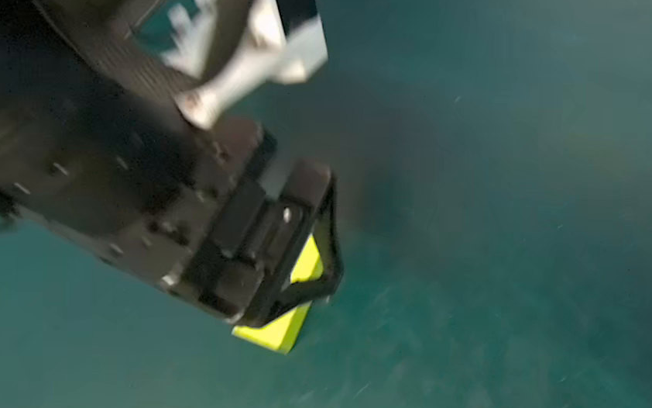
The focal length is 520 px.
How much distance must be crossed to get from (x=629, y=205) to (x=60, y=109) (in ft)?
0.87

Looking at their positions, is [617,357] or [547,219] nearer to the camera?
[617,357]

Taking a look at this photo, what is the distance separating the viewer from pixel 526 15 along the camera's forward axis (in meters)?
0.35

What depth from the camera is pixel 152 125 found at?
208mm

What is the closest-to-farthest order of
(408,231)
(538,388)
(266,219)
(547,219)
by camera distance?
(266,219) < (538,388) < (547,219) < (408,231)

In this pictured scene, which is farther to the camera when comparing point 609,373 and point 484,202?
point 484,202

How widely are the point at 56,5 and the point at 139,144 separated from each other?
54 mm

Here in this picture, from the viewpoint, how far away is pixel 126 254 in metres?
0.22

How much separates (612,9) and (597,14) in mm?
11

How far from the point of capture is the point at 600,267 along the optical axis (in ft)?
0.86

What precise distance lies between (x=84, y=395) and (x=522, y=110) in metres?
0.31

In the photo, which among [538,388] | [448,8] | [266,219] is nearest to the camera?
[266,219]

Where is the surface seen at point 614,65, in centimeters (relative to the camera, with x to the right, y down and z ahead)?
(18.9, -8.6, 30.6)

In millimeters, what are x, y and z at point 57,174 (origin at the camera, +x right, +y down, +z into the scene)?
(-83, -10, 198)

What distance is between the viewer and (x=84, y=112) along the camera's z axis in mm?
192

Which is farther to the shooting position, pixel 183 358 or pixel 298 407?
pixel 183 358

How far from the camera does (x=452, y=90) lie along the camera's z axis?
1.129ft

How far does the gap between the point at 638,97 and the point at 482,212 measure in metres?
0.12

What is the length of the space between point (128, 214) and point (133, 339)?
0.16m

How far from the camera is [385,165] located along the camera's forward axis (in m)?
0.34

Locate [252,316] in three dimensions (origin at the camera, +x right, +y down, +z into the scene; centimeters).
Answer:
(-2.7, 4.2, 23.1)

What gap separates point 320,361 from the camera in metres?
0.30

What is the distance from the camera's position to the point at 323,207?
235mm
